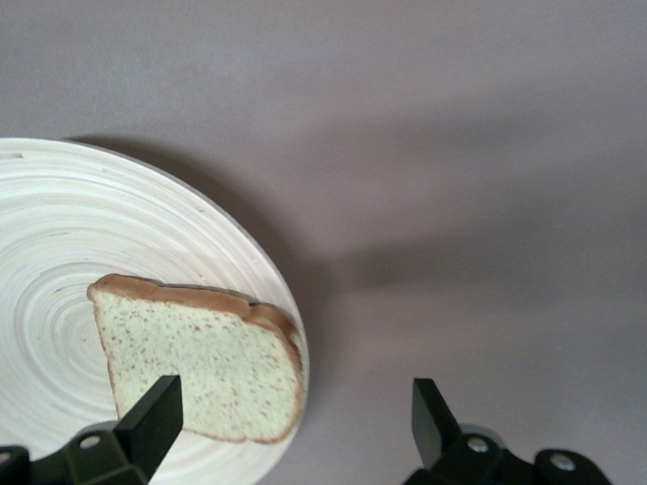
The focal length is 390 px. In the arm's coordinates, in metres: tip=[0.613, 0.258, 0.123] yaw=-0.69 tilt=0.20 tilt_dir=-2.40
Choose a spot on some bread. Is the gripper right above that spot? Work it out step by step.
Bread: pixel (233, 351)
Spot straight below the gripper: (314, 274)
Error right in the image ≈ -0.049 m
Error up in the image ≈ -0.033 m
Image right, in the arm's axes = (cos(yaw), sin(yaw)) = (cos(-0.69), sin(-0.69)) = (0.771, -0.637)
Image up, in the arm's axes = (-sin(yaw), cos(yaw)) = (0.637, 0.771)
Move = error right × image right + error up × image up = -0.049 × (0.771, -0.637) + (-0.033) × (0.637, 0.771) = (-0.059, 0.006) m
Goal = tip + move = (0.613, 0.258) + (-0.059, 0.006) = (0.554, 0.264) m
Distance to move = √((-0.059)² + 0.006²) = 0.059 m
Lined up (within 0.02 m)? 0.059 ≥ 0.02, so no
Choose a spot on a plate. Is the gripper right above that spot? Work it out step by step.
Plate: pixel (88, 212)
Spot straight below the gripper: (314, 274)
Error right in the image ≈ -0.140 m
Error up in the image ≈ 0.052 m
Image right, in the arm's axes = (cos(yaw), sin(yaw)) = (cos(-0.69), sin(-0.69)) = (0.771, -0.637)
Image up, in the arm's axes = (-sin(yaw), cos(yaw)) = (0.637, 0.771)
Move = error right × image right + error up × image up = -0.140 × (0.771, -0.637) + 0.052 × (0.637, 0.771) = (-0.075, 0.129) m
Goal = tip + move = (0.613, 0.258) + (-0.075, 0.129) = (0.538, 0.387) m
Distance to move = √((-0.075)² + 0.129²) = 0.149 m
Lined up (within 0.02 m)? 0.149 ≥ 0.02, so no
